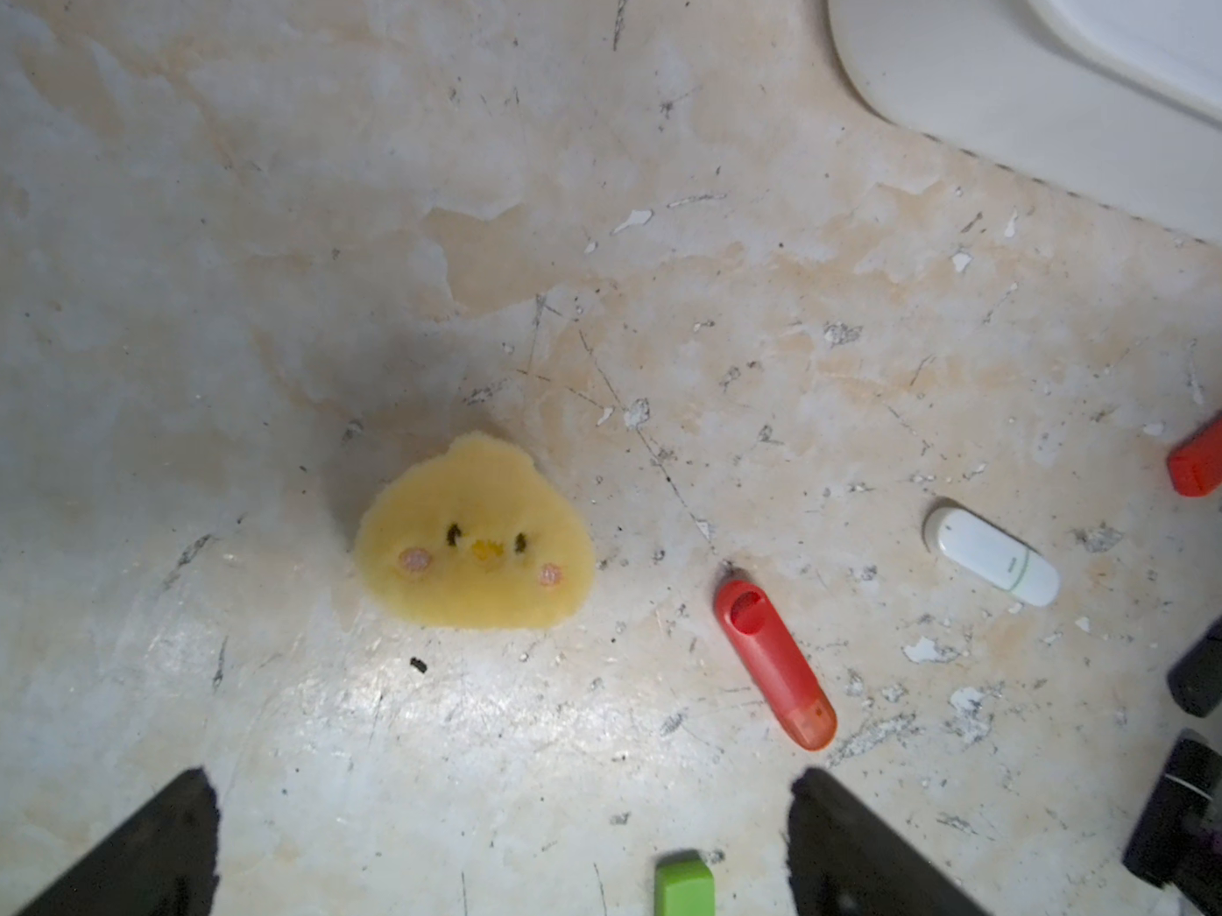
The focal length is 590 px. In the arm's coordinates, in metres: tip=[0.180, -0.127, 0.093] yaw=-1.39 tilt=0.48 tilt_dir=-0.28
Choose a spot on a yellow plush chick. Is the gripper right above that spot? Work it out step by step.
Yellow plush chick: at (473, 546)
Spot straight below the gripper: (463, 627)
Error right in the image ≈ -0.001 m
Error up in the image ≈ 0.029 m
Image right, in the arm's axes = (cos(yaw), sin(yaw)) = (cos(-1.39), sin(-1.39)) = (0.180, -0.984)
Image up, in the arm's axes = (-sin(yaw), cos(yaw)) = (0.984, 0.180)
Move = error right · image right + error up · image up = -0.001 · (0.180, -0.984) + 0.029 · (0.984, 0.180) = (0.028, 0.006) m
Target = tip + move = (0.180, -0.127) + (0.028, 0.006) = (0.208, -0.121) m
Distance to move = √(0.028² + 0.006²) = 0.029 m
Lined up (within 0.02 m)? 0.029 ≥ 0.02, so no
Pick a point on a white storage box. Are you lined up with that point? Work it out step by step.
White storage box: at (1162, 73)
Spot straight below the gripper: (463, 627)
Error right in the image ≈ 0.153 m
Error up in the image ≈ 0.132 m
Image right, in the arm's axes = (cos(yaw), sin(yaw)) = (cos(-1.39), sin(-1.39)) = (0.180, -0.984)
Image up, in the arm's axes = (-sin(yaw), cos(yaw)) = (0.984, 0.180)
Move = error right · image right + error up · image up = 0.153 · (0.180, -0.984) + 0.132 · (0.984, 0.180) = (0.157, -0.127) m
Target = tip + move = (0.180, -0.127) + (0.157, -0.127) = (0.337, -0.254) m
Distance to move = √(0.157² + (-0.127)²) = 0.202 m
Lined up (within 0.02 m)? 0.202 ≥ 0.02, so no
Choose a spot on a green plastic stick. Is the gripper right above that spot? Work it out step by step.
Green plastic stick: at (683, 879)
Spot straight below the gripper: (463, 627)
Error right in the image ≈ 0.073 m
Error up in the image ≈ -0.084 m
Image right, in the arm's axes = (cos(yaw), sin(yaw)) = (cos(-1.39), sin(-1.39)) = (0.180, -0.984)
Image up, in the arm's axes = (-sin(yaw), cos(yaw)) = (0.984, 0.180)
Move = error right · image right + error up · image up = 0.073 · (0.180, -0.984) + (-0.084) · (0.984, 0.180) = (-0.070, -0.087) m
Target = tip + move = (0.180, -0.127) + (-0.070, -0.087) = (0.110, -0.214) m
Distance to move = √((-0.070)² + (-0.087)²) = 0.112 m
Lined up (within 0.02 m)? 0.112 ≥ 0.02, so no
